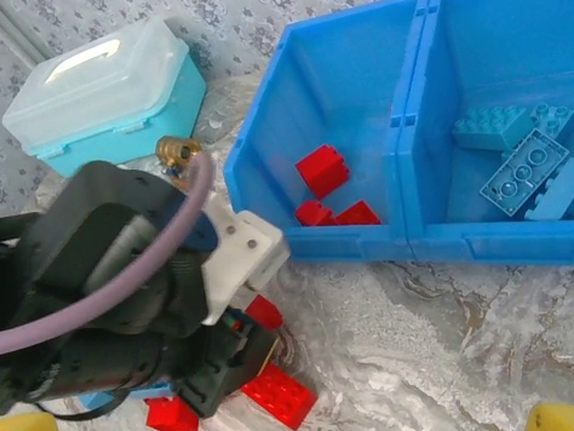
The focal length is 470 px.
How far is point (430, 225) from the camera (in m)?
0.353
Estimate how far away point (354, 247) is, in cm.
38.9
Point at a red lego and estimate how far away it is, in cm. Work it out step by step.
Position in the image: (274, 390)
Endpoints: (268, 410), (292, 377)
Apparent size = √((292 − 268)² + (410 − 377)²) = 41 px
Actual size ≈ 3.2 cm
Depth = focal length × actual size / apparent size = 470 × 3.2 / 41 = 36.7 cm
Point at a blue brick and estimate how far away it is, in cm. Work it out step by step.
Position in the image: (540, 154)
Endpoints: (496, 205), (552, 139)
Apparent size = √((552 − 496)² + (205 − 139)²) = 87 px
Actual size ≈ 6.6 cm
Depth = focal length × actual size / apparent size = 470 × 6.6 / 87 = 35.7 cm
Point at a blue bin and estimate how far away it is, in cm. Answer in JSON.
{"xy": [545, 32], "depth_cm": 41.7}
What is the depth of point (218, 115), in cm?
67.4
